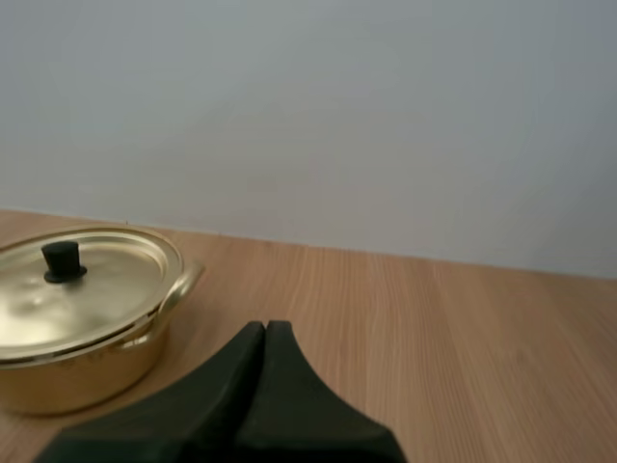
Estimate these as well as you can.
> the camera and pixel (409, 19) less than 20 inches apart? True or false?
True
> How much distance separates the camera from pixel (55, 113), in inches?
18.5 inches or so.
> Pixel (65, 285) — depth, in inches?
Roughly 10.5 inches from the viewpoint.
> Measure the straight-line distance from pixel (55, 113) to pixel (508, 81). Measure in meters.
It comes to 0.539 meters.
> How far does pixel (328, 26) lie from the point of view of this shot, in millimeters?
Its depth is about 389 millimeters.
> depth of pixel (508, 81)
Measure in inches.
I'd estimate 15.4 inches.
